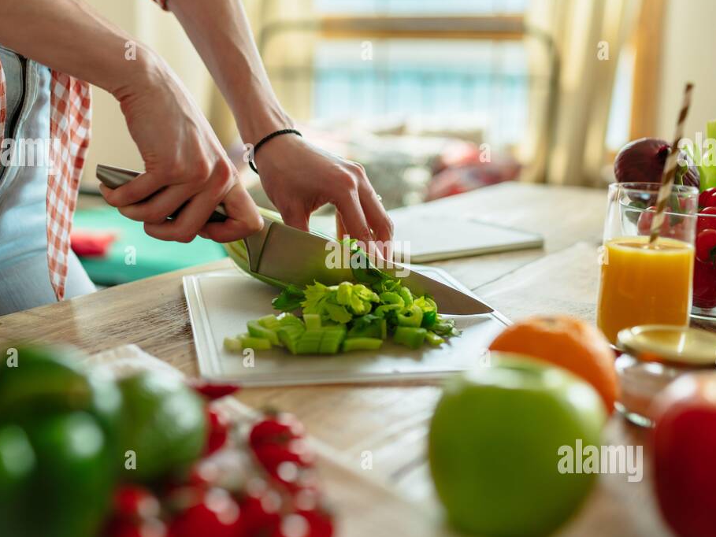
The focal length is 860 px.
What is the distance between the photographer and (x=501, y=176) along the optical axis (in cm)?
346

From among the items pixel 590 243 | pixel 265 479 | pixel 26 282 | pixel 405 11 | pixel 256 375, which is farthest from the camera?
pixel 405 11

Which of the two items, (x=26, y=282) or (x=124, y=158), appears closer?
(x=26, y=282)

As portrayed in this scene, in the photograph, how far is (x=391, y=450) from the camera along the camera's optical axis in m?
0.63

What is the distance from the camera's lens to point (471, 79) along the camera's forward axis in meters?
4.04

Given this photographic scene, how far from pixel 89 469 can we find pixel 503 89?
12.3 feet

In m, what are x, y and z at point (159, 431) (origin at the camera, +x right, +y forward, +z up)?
(-0.11, 0.46, -0.09)

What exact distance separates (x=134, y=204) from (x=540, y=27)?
3122 millimetres

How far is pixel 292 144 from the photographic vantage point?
1178 millimetres

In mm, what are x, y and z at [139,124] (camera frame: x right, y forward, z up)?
(-232, 923, 153)

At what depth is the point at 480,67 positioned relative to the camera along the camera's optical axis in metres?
4.01

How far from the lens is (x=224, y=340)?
0.86 m

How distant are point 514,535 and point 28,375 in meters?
0.28

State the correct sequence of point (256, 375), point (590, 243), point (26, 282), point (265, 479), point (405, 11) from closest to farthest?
1. point (265, 479)
2. point (256, 375)
3. point (26, 282)
4. point (590, 243)
5. point (405, 11)

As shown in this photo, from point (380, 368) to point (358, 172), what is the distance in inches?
16.6

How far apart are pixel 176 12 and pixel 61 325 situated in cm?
56

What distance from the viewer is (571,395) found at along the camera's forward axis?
498 mm

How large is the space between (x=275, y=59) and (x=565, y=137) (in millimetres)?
1591

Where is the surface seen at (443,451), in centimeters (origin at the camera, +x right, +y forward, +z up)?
(5, 51, -11)

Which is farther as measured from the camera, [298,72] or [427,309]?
[298,72]

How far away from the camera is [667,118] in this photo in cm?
353

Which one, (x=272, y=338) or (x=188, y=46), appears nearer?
(x=272, y=338)

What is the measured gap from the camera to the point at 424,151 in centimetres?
347
